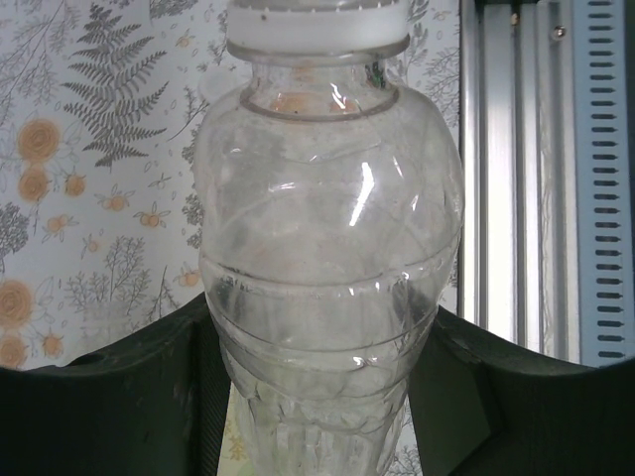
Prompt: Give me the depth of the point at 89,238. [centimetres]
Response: around 33.6 cm

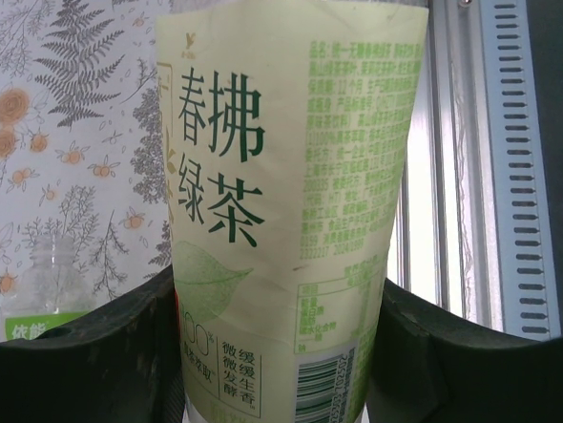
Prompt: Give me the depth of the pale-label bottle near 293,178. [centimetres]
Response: around 6.3 cm

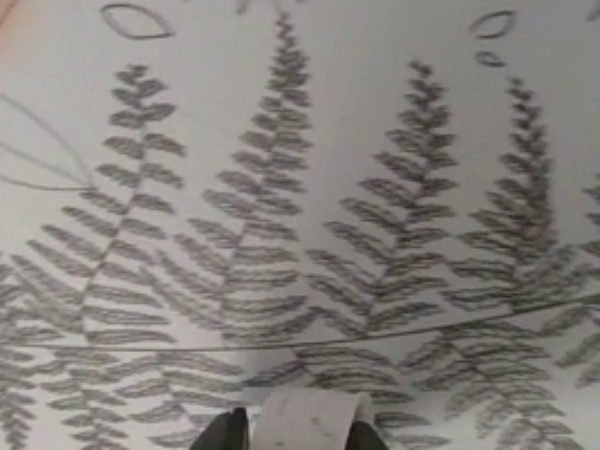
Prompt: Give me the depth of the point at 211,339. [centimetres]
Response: around 14.6 cm

